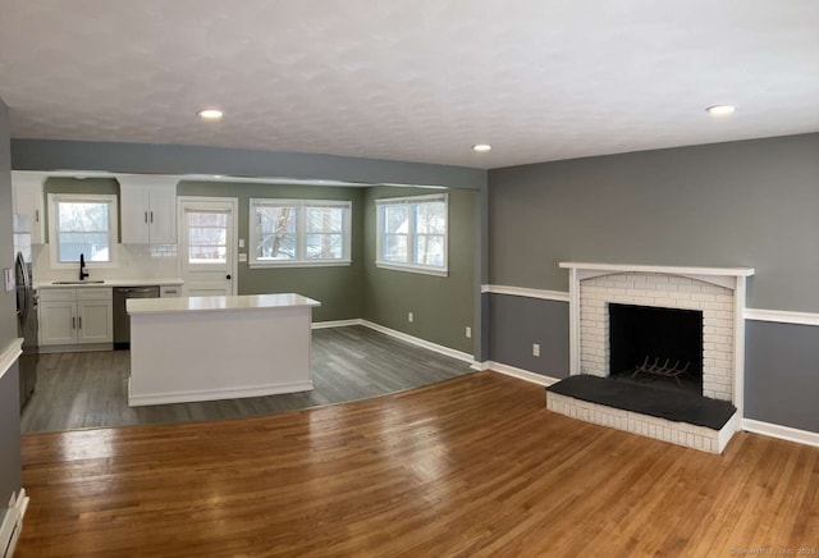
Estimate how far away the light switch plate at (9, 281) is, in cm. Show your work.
Edges: (7, 267), (10, 291)
Real span ≈ 12.4 cm
Span in pixels = √((10 − 7)² + (291 − 267)²) = 24 px
Focal length ≈ 550 px
Distance from the camera = focal length × real span ÷ span in pixels = 550 × 12.4 ÷ 24 = 284.2 cm
